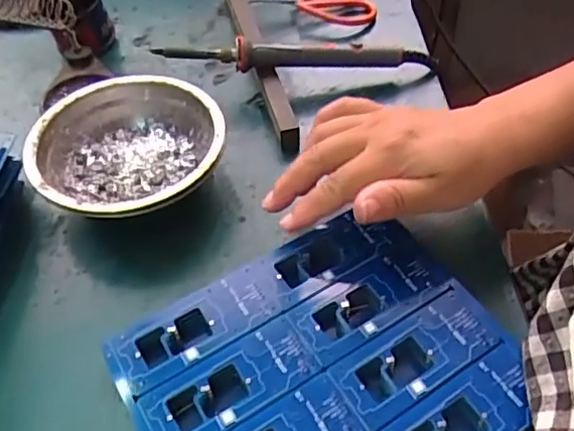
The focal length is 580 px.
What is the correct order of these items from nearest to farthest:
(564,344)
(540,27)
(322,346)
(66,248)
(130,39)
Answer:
(564,344)
(322,346)
(66,248)
(130,39)
(540,27)

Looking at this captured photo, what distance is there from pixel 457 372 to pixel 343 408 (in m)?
0.065

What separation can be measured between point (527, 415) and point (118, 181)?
29.1 centimetres

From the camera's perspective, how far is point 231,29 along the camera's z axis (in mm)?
524

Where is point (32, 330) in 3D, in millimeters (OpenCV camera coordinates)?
(-154, 70, 361)

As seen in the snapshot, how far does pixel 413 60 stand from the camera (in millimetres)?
471

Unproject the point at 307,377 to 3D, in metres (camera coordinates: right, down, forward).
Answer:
(0.011, 0.086, 0.312)

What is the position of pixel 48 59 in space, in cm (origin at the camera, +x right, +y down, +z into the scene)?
(-20.8, -13.6, 51.3)

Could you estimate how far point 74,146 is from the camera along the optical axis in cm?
42.3

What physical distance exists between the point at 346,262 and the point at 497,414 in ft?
0.387

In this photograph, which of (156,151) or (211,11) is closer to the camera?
(156,151)

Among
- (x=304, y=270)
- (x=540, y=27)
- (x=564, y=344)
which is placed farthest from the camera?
(x=540, y=27)

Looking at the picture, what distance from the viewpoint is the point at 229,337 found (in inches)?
12.96

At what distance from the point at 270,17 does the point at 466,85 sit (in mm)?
429

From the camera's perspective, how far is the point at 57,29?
1.532 feet

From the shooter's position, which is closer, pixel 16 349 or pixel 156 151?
pixel 16 349

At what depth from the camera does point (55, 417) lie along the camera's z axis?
0.331 m

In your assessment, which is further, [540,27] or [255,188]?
[540,27]

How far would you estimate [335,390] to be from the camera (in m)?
0.306

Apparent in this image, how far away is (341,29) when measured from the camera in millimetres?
521

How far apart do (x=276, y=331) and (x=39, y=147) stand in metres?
0.206

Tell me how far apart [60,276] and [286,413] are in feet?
0.590

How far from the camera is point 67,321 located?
367 mm
